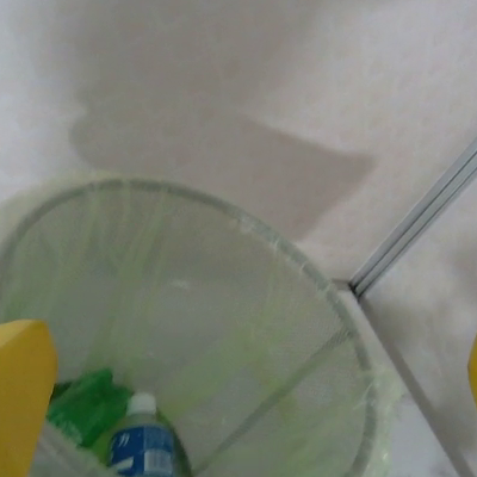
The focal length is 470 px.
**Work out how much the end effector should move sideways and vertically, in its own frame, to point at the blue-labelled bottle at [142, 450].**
11.2 centimeters left, 34.4 centimeters down

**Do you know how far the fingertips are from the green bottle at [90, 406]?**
About 44.1 centimeters

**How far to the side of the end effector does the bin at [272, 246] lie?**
0.8 centimeters right

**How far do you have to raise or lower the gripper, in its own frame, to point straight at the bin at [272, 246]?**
16.5 centimeters down

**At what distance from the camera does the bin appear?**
About 41.3 centimeters

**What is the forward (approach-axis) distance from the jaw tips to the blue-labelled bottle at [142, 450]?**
About 19.3 centimeters

